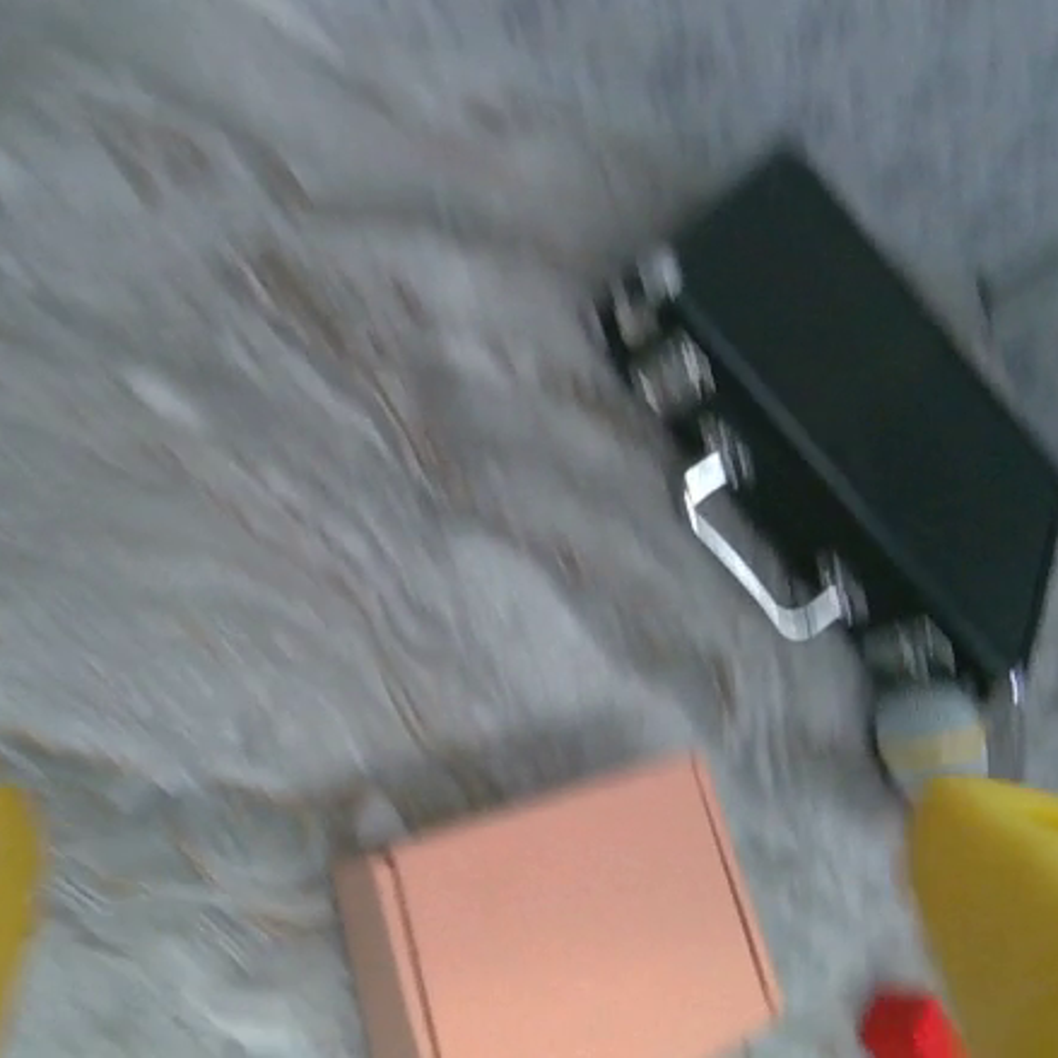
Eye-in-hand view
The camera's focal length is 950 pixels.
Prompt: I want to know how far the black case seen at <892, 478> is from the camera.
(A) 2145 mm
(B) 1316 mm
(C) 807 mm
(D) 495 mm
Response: D

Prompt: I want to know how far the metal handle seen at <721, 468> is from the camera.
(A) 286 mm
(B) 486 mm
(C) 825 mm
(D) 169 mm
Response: B

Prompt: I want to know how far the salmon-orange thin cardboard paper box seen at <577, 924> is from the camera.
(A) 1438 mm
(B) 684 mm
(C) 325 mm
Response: C

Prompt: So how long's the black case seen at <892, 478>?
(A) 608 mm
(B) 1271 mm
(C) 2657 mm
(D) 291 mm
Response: D

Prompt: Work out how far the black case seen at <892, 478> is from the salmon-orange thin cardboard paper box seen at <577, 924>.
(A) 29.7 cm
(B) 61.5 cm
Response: A

